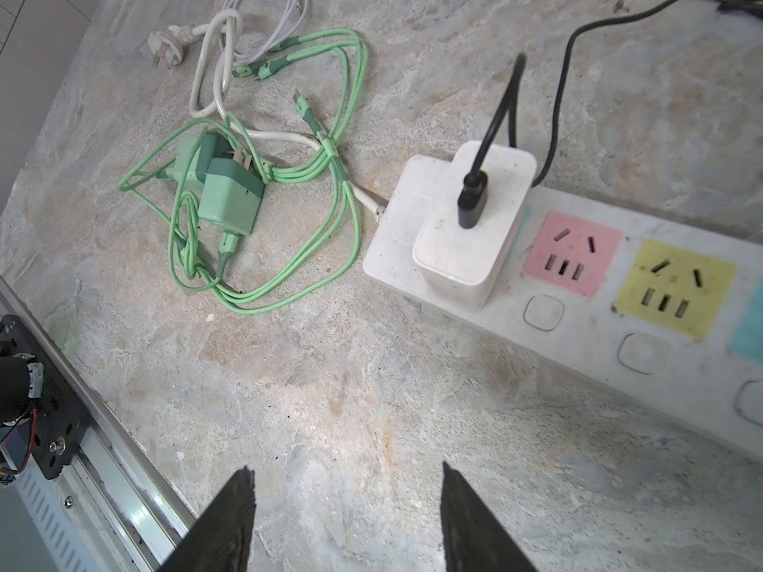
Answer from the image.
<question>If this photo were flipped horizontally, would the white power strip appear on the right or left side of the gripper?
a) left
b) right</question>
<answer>a</answer>
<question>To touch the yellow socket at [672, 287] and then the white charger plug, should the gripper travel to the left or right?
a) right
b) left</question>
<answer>b</answer>
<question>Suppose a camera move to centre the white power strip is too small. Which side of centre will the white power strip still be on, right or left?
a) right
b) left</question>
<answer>a</answer>
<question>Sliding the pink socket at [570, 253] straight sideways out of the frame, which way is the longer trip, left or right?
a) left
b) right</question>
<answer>a</answer>
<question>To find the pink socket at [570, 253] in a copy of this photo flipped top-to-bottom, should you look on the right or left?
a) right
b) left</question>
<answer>a</answer>
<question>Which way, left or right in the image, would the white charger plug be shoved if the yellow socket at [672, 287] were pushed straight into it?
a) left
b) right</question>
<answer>a</answer>
